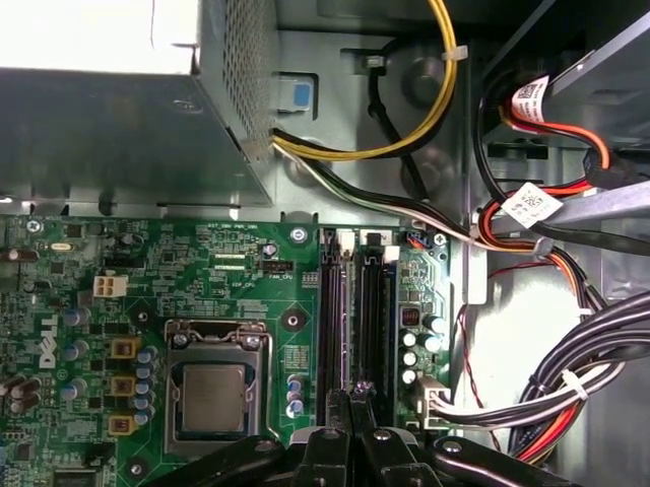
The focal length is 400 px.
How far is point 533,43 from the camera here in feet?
0.548

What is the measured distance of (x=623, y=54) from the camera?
0.406ft

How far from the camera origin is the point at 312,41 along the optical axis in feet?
0.730

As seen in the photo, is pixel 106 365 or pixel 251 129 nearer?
pixel 251 129

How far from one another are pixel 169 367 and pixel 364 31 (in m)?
0.206

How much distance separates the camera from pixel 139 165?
0.422 feet

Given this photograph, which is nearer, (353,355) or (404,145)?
(404,145)

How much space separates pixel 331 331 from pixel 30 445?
6.23 inches

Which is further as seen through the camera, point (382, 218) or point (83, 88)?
point (382, 218)

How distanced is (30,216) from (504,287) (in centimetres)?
25.4

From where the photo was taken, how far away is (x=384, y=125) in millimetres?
220

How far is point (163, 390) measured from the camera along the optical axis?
19.7 cm

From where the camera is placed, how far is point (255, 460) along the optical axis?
8.6 cm

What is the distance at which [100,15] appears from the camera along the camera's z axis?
0.212 ft

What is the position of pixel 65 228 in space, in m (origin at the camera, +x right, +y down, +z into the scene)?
(-0.131, -0.010, 0.202)

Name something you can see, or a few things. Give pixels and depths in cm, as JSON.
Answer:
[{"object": "processor socket", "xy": [214, 390], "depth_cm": 19.6}, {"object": "metal power supply box", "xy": [113, 101], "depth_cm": 7.6}]

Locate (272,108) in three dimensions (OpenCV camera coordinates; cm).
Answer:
(-2.4, -6.7, 19.1)

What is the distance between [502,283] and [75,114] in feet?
0.703
